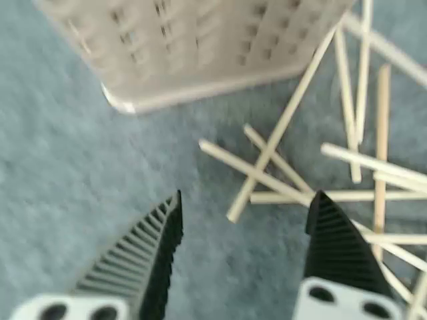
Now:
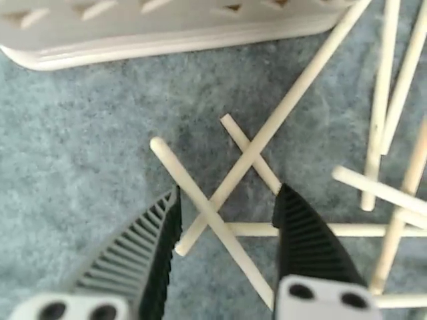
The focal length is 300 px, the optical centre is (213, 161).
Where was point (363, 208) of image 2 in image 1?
[354, 182]
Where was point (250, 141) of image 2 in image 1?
[266, 142]
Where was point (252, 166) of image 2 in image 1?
[270, 159]
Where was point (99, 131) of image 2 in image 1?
[166, 144]
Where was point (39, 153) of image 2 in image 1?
[130, 162]
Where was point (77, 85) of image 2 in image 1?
[152, 119]
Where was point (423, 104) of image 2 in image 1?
[381, 108]
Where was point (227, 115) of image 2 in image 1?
[247, 126]
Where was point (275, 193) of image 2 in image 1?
[288, 175]
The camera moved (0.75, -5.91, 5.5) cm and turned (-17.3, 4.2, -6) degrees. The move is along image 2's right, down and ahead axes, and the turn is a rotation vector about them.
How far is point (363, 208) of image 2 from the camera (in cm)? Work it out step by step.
In image 1: (354, 182)
Lens distortion: small
Corrected for the turn = (354, 182) rotated by (17.3, -4.2, 6) degrees = (332, 105)
Shift in y = 105 - 208 = -103 px
Pixels from centre = 105 - 161 = -56 px
Depth = (focal length · move down - pixels from centre · move ahead) / shift = (300 · (-5.91) - (-56) · 5.5) / (-103) = (-1773 - (-308)) / (-103) = -1465 / (-103) = 14.2 cm
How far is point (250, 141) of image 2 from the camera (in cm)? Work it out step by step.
In image 1: (266, 142)
Lens distortion: small
Corrected for the turn = (266, 142) rotated by (17.3, -4.2, 6) degrees = (253, 52)
Shift in y = 52 - 141 = -89 px
Pixels from centre = 52 - 161 = -109 px
Depth = (focal length · move down - pixels from centre · move ahead) / shift = (300 · (-5.91) - (-109) · 5.5) / (-89) = (-1773 - (-599.5)) / (-89) = -1173.5 / (-89) = 13.2 cm
